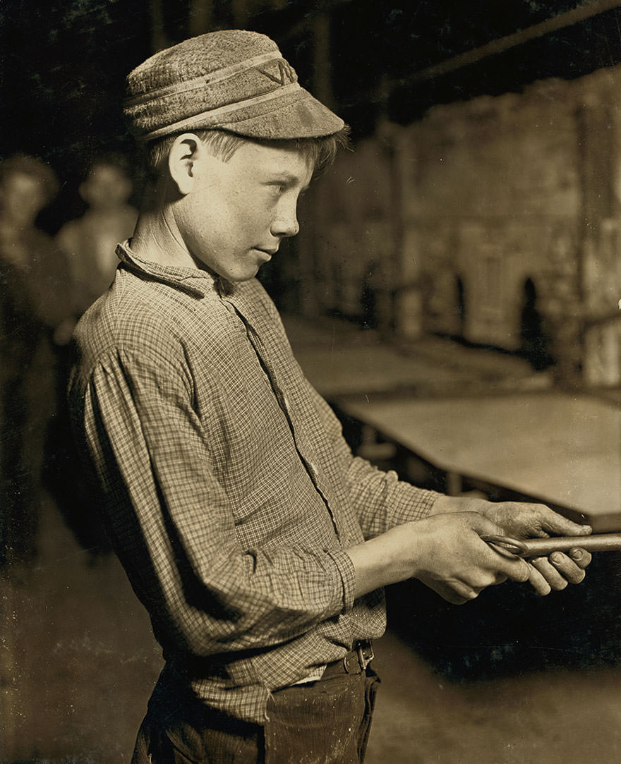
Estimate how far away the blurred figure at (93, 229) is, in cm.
171.3
